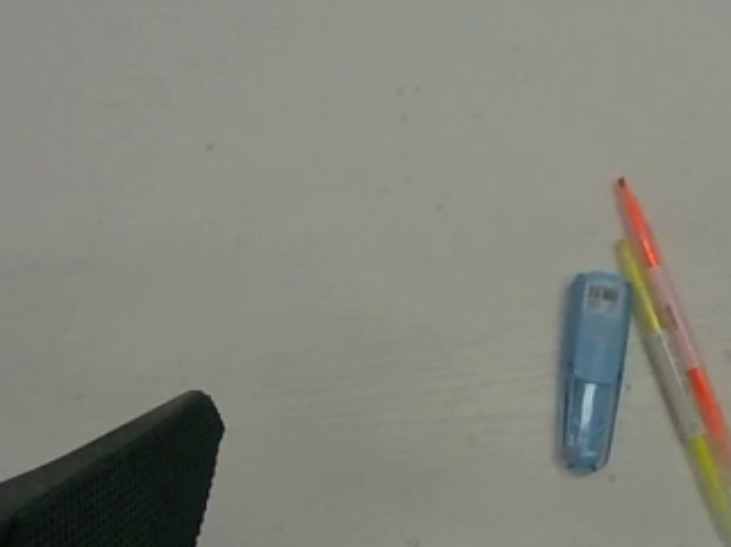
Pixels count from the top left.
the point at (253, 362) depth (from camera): 37cm
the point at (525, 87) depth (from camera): 41cm
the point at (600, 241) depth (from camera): 39cm
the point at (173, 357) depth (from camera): 37cm
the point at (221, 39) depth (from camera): 42cm
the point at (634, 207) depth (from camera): 39cm
